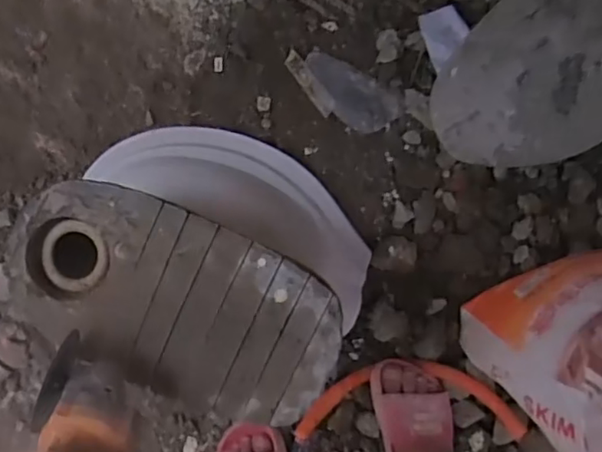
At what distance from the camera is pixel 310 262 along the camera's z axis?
80.4cm

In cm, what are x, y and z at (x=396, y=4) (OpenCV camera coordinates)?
(13.2, -30.8, 85.6)

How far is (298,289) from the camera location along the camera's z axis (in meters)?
0.57

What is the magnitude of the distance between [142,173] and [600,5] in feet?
1.86

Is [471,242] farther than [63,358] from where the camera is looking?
Yes

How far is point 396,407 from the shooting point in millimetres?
870

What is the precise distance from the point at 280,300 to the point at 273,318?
1.8 centimetres

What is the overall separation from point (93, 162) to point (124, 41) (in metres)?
0.18

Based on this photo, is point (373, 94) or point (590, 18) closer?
point (590, 18)

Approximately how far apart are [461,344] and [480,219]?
0.18 metres

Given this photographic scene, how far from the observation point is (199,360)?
1.920ft

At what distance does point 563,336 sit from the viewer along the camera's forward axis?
26.94 inches

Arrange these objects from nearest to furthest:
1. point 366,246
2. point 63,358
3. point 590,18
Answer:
point 63,358, point 590,18, point 366,246

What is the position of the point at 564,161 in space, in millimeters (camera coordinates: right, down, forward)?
(358, -88, 850)

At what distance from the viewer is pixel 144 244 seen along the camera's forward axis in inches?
22.44

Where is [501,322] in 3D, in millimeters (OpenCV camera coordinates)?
(259, 126, 804)

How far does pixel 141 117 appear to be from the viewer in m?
0.86

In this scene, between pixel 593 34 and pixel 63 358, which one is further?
pixel 593 34

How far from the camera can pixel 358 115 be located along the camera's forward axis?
862 mm

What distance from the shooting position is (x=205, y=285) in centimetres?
57.4

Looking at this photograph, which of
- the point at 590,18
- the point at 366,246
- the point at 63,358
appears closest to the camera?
the point at 63,358

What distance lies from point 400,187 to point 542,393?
32.5 centimetres

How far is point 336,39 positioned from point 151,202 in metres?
0.43
